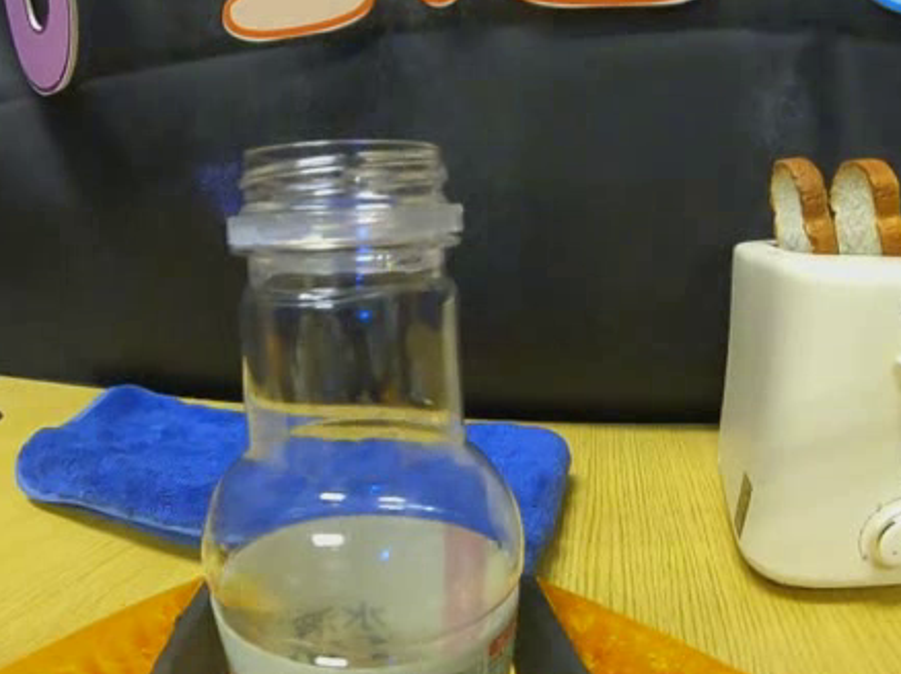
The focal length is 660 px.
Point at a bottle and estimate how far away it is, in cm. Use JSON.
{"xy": [365, 543], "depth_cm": 9.8}
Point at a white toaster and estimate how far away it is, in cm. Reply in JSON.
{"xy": [877, 342], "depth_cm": 20.1}
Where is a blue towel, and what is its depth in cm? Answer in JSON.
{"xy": [136, 455], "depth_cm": 37.5}
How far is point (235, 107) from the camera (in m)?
0.51
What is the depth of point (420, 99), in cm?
45.3
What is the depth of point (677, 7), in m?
0.38
